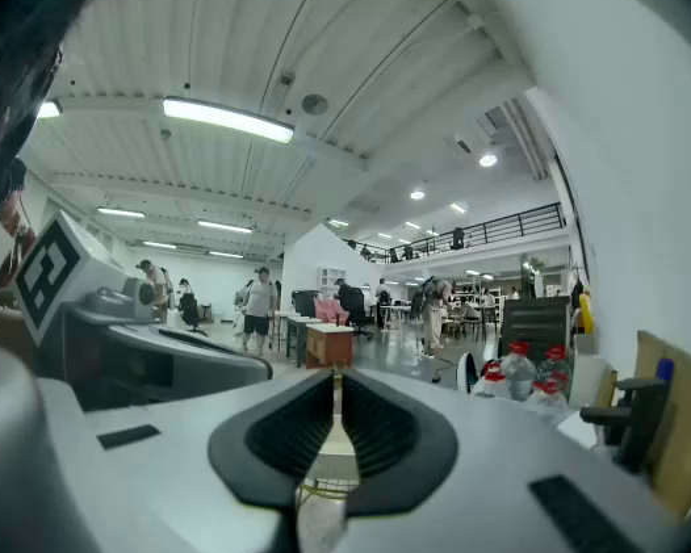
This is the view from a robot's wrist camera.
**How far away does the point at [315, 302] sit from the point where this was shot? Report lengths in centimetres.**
From where the picture was taken, the point at [315, 302] is about 445.4 centimetres away.

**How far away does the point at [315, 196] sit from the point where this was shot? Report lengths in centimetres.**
From where the picture was taken, the point at [315, 196] is about 327.6 centimetres away.

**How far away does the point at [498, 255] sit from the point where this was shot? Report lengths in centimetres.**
From where the picture was taken, the point at [498, 255] is about 554.9 centimetres away.

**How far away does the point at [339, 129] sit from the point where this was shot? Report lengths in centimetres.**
From where the picture was taken, the point at [339, 129] is about 182.2 centimetres away.

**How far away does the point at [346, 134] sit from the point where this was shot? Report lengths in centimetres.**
From where the picture was taken, the point at [346, 134] is about 190.0 centimetres away.

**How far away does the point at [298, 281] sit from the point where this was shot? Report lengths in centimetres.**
From where the picture was taken, the point at [298, 281] is about 544.1 centimetres away.

